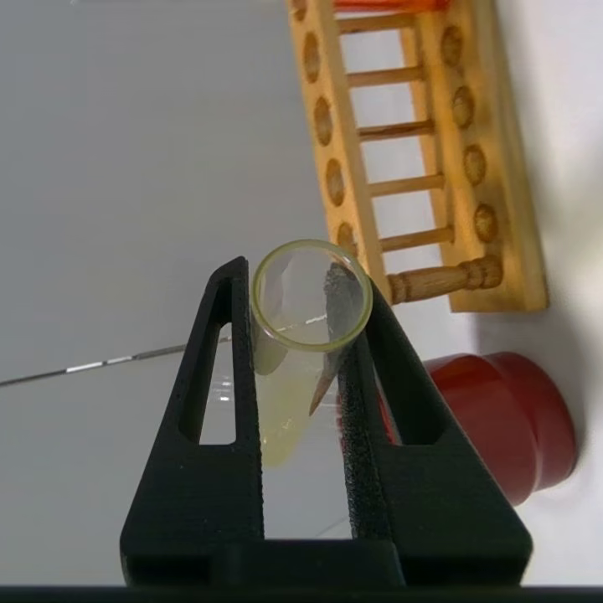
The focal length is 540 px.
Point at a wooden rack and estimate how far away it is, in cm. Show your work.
Location: (454, 72)
Edge pixels: (317, 172), (518, 135)
Size in pixels = √((518 − 317)² + (172 − 135)²) = 204 px
True size ≈ 9.4 cm
Distance from the camera = focal length × true size ÷ size in pixels = 540 × 9.4 ÷ 204 = 24.9 cm
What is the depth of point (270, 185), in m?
0.453
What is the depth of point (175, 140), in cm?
43.7
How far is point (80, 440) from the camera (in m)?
0.418
